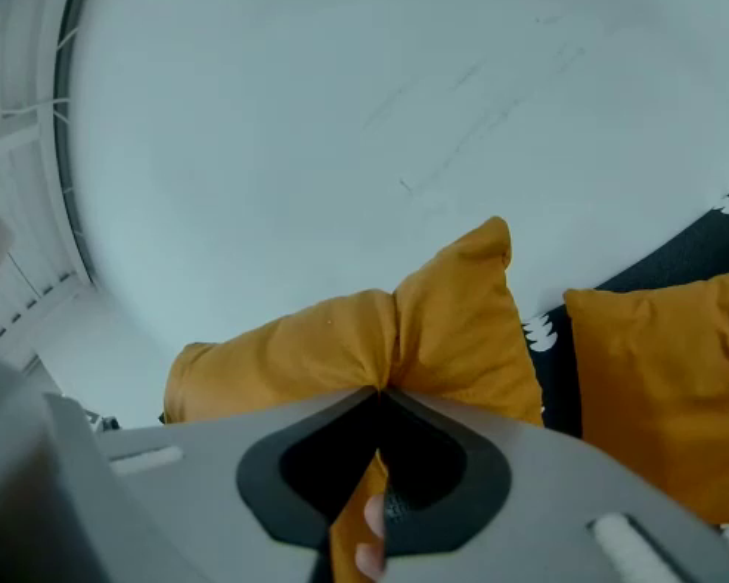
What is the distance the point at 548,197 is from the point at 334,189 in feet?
1.02

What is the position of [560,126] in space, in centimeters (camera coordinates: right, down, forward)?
(23.6, -20.2, 17.3)

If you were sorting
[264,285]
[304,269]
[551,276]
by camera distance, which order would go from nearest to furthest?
[551,276], [304,269], [264,285]

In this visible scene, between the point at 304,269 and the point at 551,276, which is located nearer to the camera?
the point at 551,276

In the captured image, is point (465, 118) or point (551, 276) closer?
point (465, 118)

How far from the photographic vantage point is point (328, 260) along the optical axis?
41.5 cm

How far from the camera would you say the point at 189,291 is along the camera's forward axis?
2.323 feet

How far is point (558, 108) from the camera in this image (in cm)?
16.1

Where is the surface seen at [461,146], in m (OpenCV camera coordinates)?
(0.120, -0.184, 0.236)

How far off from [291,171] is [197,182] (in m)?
0.27

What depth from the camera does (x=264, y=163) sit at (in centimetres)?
33.6

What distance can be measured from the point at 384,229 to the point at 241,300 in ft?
1.57

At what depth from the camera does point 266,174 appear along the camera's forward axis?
1.143 feet

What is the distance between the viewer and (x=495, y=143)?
219mm

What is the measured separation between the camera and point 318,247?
405 mm

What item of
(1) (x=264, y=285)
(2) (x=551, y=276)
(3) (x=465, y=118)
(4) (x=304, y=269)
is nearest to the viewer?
(3) (x=465, y=118)

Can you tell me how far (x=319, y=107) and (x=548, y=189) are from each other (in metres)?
0.34

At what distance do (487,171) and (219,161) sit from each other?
0.47 metres

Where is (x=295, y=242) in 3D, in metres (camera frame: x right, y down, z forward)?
(-0.132, -0.092, 0.415)

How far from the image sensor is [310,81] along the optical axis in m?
0.24

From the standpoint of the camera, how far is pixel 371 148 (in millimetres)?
275

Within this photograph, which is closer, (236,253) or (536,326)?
(536,326)

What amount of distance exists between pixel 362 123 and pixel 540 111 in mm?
231
